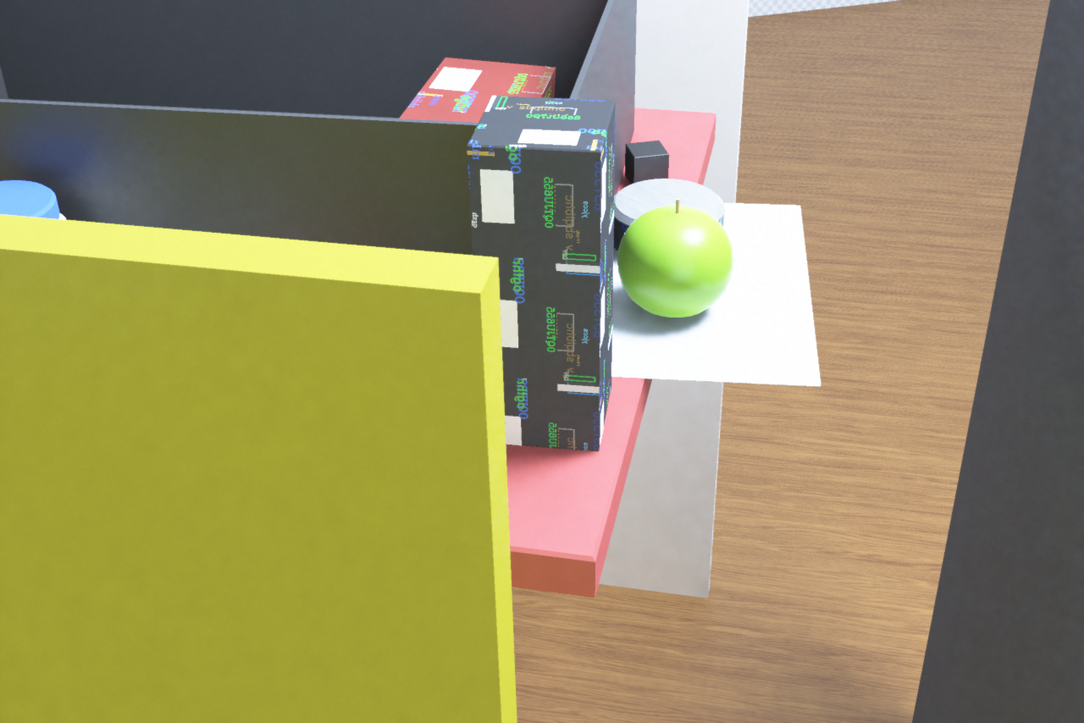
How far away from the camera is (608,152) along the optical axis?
28.41 inches

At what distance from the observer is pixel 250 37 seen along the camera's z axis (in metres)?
1.193

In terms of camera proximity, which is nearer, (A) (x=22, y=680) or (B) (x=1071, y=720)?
(A) (x=22, y=680)

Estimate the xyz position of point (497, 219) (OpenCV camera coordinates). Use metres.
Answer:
(-0.024, -0.076, 0.713)

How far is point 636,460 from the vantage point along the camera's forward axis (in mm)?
1683

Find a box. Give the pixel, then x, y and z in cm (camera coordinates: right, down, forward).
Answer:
(549,260), at (0.4, -5.5, 72.2)

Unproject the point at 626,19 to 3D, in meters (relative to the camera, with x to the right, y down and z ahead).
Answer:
(0.066, -0.268, 1.048)

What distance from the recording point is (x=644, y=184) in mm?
1009

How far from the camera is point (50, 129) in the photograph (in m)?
0.818

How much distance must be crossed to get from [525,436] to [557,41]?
0.481 m

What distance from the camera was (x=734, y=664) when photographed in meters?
1.680

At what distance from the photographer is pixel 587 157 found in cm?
68.6

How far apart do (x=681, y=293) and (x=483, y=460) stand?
0.506 meters

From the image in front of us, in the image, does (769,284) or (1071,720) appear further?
(769,284)

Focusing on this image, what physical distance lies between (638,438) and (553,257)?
96.1 cm

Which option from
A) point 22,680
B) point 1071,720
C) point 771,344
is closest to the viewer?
point 22,680

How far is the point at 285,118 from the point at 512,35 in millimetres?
409

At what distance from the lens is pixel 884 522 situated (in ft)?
6.250
